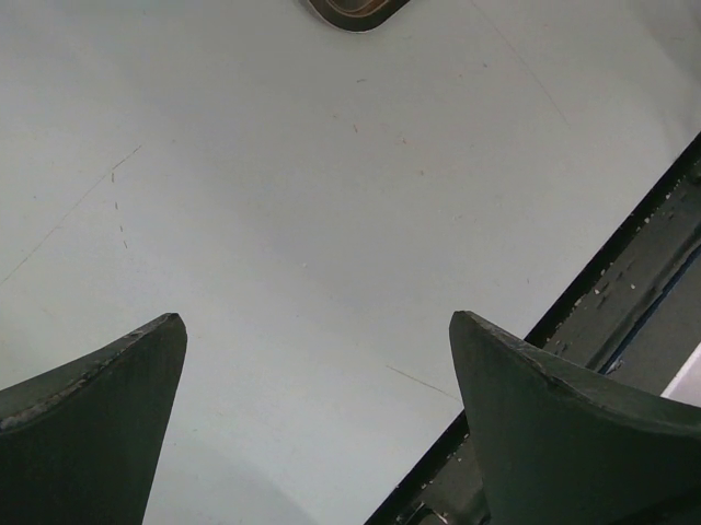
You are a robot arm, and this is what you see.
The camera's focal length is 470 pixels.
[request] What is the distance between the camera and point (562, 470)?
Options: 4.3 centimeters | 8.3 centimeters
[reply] 8.3 centimeters
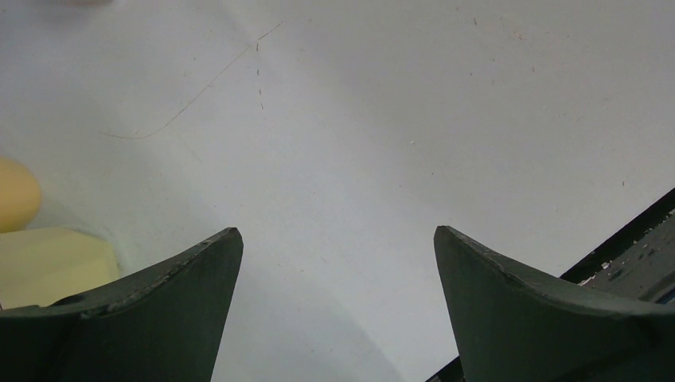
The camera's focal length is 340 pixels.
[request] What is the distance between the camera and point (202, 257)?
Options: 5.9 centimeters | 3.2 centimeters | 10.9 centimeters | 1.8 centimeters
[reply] 10.9 centimeters
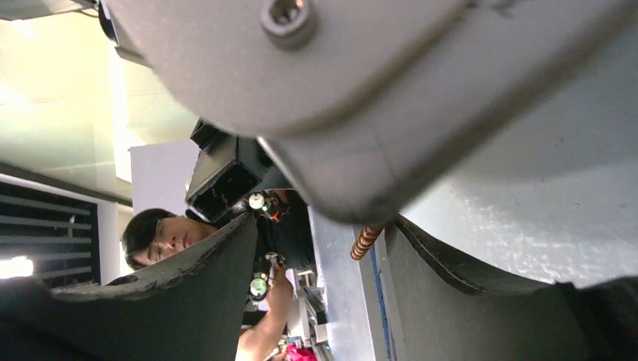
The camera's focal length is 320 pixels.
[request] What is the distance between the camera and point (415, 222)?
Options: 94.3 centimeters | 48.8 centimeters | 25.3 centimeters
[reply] 25.3 centimeters
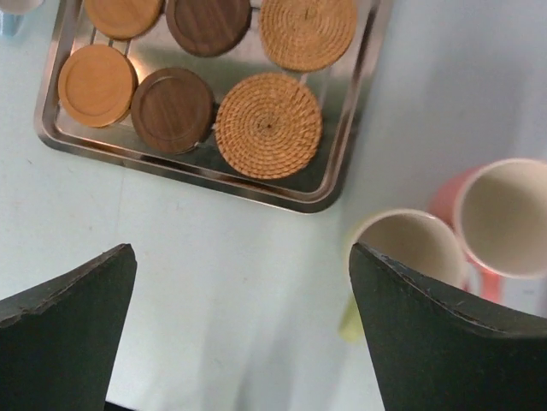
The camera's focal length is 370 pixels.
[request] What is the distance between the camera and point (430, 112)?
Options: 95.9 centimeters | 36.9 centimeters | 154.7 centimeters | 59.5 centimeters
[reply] 36.9 centimeters
